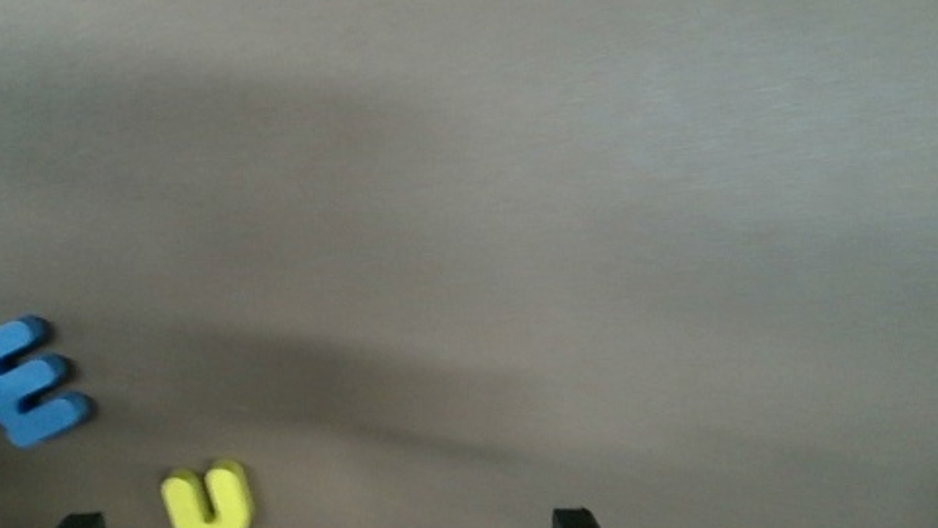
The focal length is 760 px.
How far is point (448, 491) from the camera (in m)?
0.236
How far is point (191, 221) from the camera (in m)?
0.225
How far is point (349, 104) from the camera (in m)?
0.218
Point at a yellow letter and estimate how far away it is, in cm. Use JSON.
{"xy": [213, 503], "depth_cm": 24.0}
